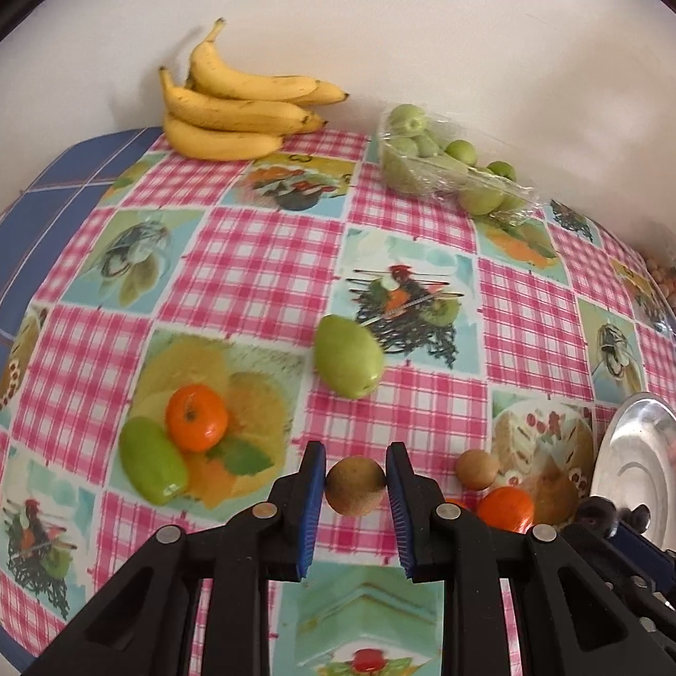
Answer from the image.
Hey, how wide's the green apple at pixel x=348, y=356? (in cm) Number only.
4.3

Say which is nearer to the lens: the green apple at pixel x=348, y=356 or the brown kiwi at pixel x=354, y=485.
brown kiwi

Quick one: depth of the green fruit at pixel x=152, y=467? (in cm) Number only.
13.7

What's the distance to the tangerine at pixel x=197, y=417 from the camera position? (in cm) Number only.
15.5

